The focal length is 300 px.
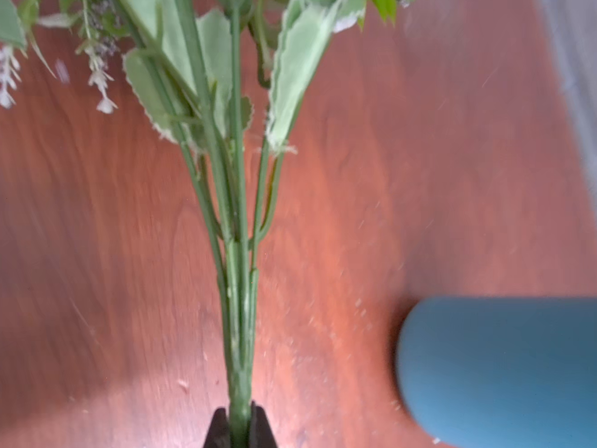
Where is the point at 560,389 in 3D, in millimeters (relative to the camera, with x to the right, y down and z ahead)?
(120, 74, 165)

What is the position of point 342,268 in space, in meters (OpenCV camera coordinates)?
(0.029, 0.031, 0.228)

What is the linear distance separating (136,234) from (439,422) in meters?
0.217

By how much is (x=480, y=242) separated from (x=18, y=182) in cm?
38.4

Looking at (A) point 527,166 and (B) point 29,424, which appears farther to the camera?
(A) point 527,166

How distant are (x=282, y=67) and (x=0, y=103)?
13.4cm

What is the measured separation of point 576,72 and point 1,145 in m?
0.754

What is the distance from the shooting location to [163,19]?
0.243 feet

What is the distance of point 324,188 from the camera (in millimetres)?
233

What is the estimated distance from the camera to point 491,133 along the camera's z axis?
40.7 centimetres

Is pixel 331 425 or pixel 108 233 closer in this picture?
pixel 108 233

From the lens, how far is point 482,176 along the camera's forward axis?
1.234 feet

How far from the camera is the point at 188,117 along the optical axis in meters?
0.079

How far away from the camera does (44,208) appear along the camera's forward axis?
123 millimetres

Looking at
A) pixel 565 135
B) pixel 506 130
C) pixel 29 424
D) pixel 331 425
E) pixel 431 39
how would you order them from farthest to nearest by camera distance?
pixel 565 135, pixel 506 130, pixel 431 39, pixel 331 425, pixel 29 424

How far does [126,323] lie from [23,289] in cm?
4.6

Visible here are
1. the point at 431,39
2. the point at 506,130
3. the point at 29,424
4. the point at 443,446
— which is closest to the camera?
the point at 29,424

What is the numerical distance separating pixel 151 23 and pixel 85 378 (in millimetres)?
136

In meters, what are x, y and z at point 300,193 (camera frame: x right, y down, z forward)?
(-0.001, -0.019, 0.218)

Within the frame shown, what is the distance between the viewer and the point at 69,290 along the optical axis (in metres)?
0.122

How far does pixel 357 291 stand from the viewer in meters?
0.233

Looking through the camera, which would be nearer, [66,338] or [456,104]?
[66,338]

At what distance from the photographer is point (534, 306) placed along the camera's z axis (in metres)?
0.199
